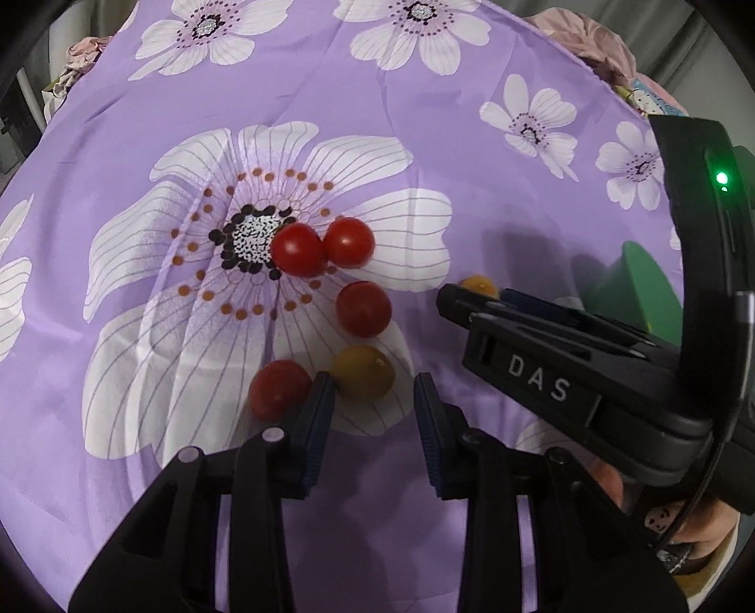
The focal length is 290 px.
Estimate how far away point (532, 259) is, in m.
0.192
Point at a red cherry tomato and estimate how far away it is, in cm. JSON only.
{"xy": [280, 387], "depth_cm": 10.6}
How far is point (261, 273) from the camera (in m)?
0.144
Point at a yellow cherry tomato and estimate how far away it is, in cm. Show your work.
Position in the image: (363, 372)
Edges: (350, 345), (375, 399)
Span in the image = √((375 - 350)² + (399 - 345)²) = 60 px
True span ≈ 2.6 cm
Distance = focal length · true span / span in the image = 290 · 2.6 / 60 = 12.6 cm
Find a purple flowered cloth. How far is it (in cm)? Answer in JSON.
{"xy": [378, 118], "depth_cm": 23.7}
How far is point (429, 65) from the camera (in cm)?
32.2
